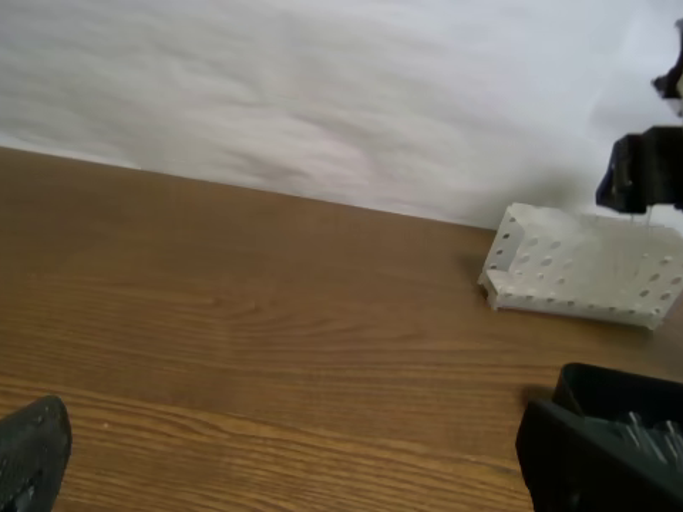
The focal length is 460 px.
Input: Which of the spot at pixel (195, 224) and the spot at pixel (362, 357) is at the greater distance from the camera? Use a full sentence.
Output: Checking the spot at pixel (195, 224) against the spot at pixel (362, 357), the farther from the camera turns out to be the spot at pixel (195, 224).
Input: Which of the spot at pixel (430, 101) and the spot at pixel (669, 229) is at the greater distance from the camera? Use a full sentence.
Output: Checking the spot at pixel (430, 101) against the spot at pixel (669, 229), the farther from the camera turns out to be the spot at pixel (430, 101).
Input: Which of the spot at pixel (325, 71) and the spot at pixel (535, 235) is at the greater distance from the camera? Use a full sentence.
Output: Checking the spot at pixel (325, 71) against the spot at pixel (535, 235), the farther from the camera turns out to be the spot at pixel (325, 71).
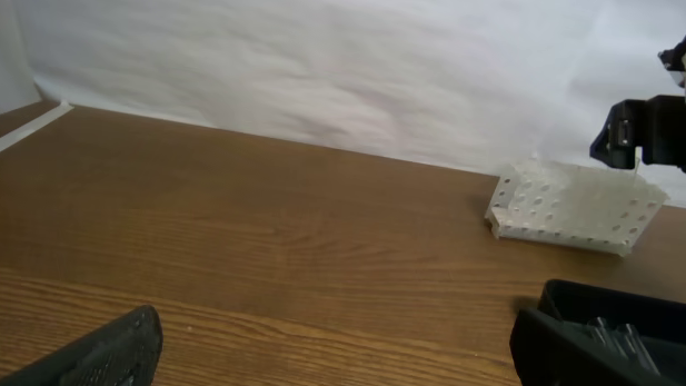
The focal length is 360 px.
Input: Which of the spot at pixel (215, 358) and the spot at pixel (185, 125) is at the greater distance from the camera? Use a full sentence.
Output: Checking the spot at pixel (215, 358) against the spot at pixel (185, 125), the farther from the camera turns out to be the spot at pixel (185, 125).
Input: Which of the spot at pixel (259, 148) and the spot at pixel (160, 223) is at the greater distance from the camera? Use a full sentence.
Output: Checking the spot at pixel (259, 148) against the spot at pixel (160, 223), the farther from the camera turns out to be the spot at pixel (259, 148).
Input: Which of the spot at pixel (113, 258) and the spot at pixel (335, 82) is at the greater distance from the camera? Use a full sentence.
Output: Checking the spot at pixel (113, 258) against the spot at pixel (335, 82), the farther from the camera turns out to be the spot at pixel (335, 82).
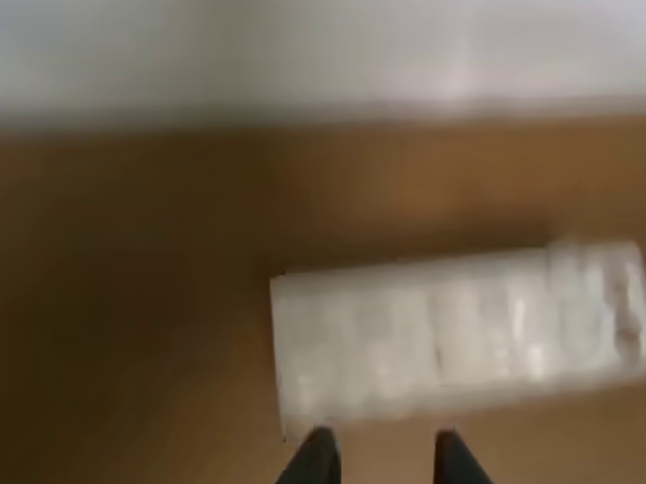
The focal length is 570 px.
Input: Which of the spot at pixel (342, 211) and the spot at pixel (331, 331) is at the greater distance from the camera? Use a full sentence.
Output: Checking the spot at pixel (342, 211) against the spot at pixel (331, 331), the farther from the camera turns out to be the spot at pixel (342, 211).
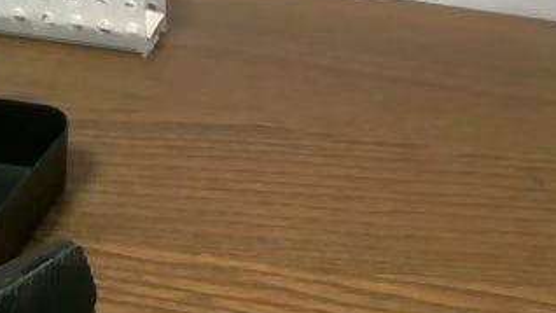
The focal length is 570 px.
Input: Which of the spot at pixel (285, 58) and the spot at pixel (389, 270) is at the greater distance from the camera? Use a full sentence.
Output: Checking the spot at pixel (285, 58) against the spot at pixel (389, 270), the farther from the camera turns out to be the spot at pixel (285, 58).
